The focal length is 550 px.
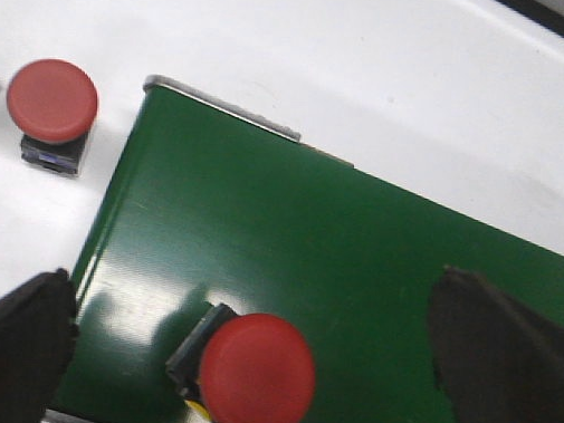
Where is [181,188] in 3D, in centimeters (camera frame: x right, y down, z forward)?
(-4.7, -1.1, 25.6)

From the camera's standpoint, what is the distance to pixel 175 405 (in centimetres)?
24.0

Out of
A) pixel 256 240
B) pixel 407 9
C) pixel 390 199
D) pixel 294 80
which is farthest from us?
pixel 407 9

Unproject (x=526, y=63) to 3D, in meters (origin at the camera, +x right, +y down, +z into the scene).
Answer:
(0.188, -0.115, 0.430)

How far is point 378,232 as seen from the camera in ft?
0.936

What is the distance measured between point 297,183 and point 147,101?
0.084 m

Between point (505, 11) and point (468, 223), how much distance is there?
219mm

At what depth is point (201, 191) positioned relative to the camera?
0.259m

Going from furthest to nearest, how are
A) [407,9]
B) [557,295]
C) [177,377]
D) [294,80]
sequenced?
[407,9], [294,80], [557,295], [177,377]

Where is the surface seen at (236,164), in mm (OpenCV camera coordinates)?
(-22, -23, 266)

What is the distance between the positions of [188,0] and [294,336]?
0.251m

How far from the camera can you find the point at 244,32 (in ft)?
1.167

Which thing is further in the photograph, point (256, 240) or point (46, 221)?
point (46, 221)

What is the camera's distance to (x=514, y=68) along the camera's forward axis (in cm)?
42.5

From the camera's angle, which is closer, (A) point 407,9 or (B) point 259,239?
(B) point 259,239

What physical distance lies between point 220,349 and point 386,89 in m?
0.265

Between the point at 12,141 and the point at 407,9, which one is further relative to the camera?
the point at 407,9

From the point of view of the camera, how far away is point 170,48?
1.106 ft

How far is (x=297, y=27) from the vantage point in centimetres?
37.0

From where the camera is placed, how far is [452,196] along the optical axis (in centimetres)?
38.8

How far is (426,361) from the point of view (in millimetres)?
283

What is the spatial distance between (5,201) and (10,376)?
0.785 feet

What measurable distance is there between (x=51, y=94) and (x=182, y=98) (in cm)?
5.9
